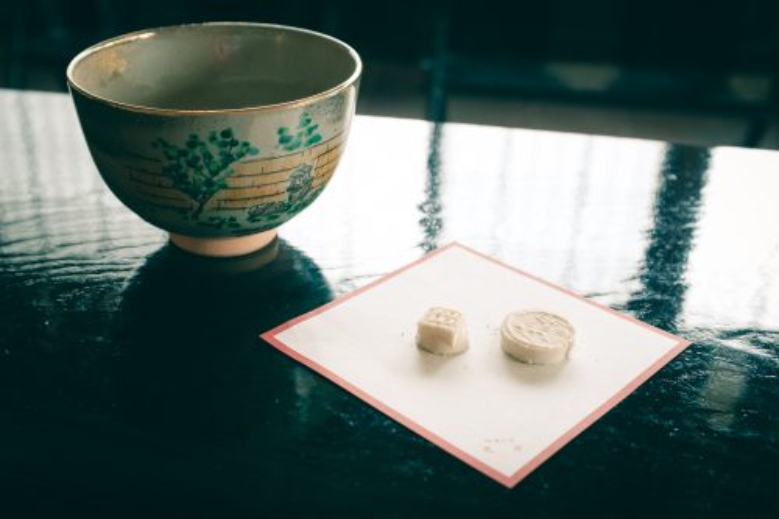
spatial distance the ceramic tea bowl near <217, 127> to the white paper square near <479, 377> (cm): 13.8
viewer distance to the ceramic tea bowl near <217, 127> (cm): 50.6
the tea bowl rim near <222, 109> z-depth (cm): 58.0
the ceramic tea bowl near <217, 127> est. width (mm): 108
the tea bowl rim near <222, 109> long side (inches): 4.9
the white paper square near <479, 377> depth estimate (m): 0.491
